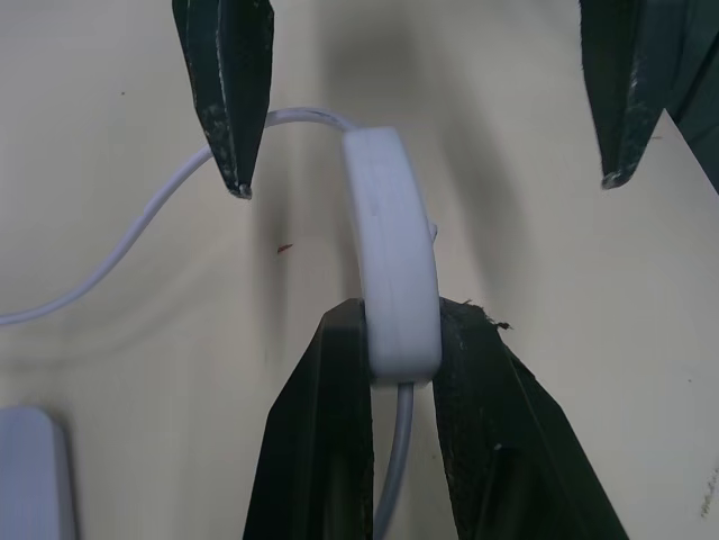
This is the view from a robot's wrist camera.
Need the closer of the spot at pixel (203, 23) and the spot at pixel (270, 369) to the camera. The spot at pixel (203, 23)
Taking 70 mm as the threshold, is the spot at pixel (692, 171) beyond it from the camera? Return a boolean. True
What's the distance to the spot at pixel (99, 340) from the camera position? 170 mm
